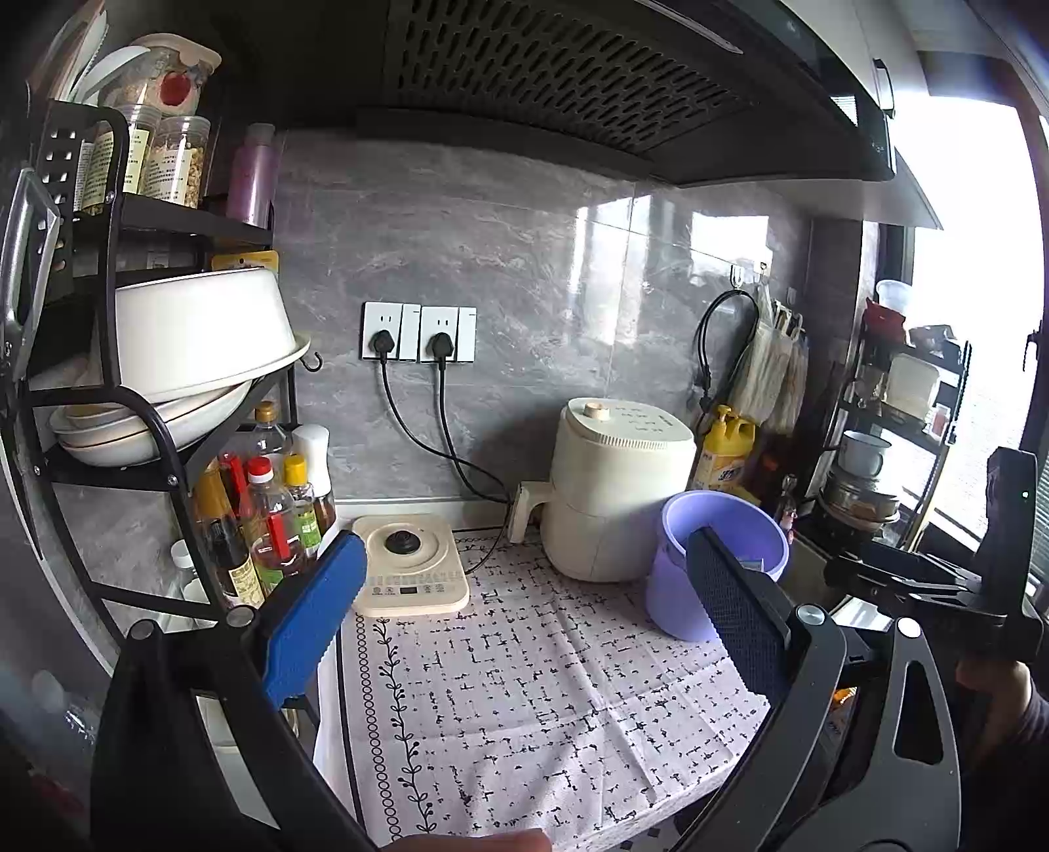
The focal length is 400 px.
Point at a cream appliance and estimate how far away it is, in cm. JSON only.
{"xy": [624, 457], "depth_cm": 53.1}
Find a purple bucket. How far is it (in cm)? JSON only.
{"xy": [741, 525], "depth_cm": 55.2}
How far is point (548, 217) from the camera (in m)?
0.600
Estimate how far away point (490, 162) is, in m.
0.537
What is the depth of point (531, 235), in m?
0.602
